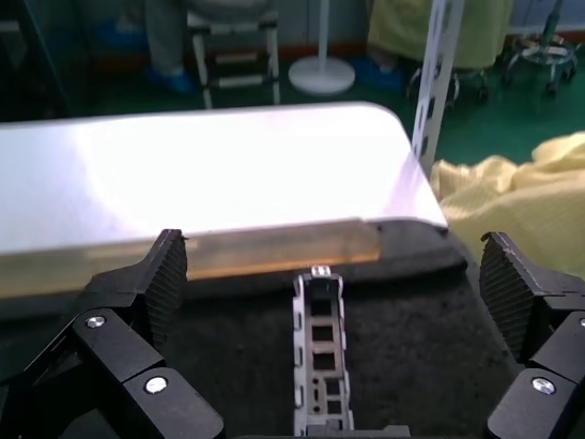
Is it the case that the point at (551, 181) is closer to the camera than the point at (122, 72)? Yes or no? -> yes
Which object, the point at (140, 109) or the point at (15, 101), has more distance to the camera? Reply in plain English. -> Checking the point at (140, 109) against the point at (15, 101), the farther from the camera turns out to be the point at (140, 109).
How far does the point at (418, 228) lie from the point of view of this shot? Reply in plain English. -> The picture puts the point at (418, 228) at a depth of 41 cm.
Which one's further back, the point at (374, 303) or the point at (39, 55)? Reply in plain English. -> Depth comparison of the point at (374, 303) and the point at (39, 55): the farther is the point at (39, 55).
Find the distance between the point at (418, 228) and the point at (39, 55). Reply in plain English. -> Measured in 3D, the distance from the point at (418, 228) to the point at (39, 55) is 160 cm.
